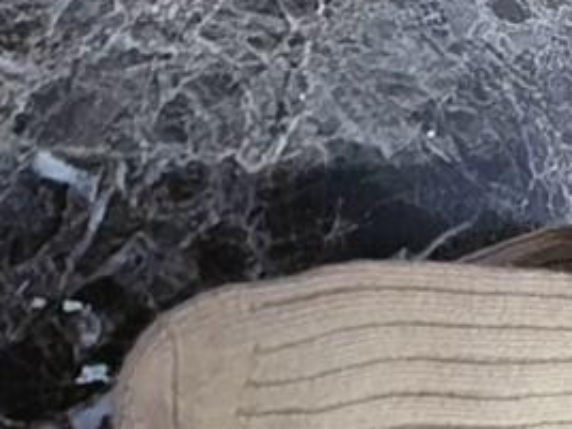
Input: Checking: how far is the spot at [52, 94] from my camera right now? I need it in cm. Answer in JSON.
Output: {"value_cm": 11.1}
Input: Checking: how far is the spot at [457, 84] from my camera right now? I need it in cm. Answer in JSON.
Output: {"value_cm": 15.3}
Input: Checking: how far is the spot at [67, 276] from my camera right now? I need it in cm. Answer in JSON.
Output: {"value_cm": 11.3}
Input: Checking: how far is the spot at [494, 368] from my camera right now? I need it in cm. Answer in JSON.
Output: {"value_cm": 12.1}
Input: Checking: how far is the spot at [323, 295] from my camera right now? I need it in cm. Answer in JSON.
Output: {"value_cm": 10.2}
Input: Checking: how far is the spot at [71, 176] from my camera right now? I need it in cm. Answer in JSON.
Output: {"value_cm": 11.3}
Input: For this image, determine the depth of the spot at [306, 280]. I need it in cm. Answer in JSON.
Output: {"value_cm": 10.0}
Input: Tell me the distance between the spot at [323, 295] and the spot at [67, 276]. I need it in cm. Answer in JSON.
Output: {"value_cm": 4.2}
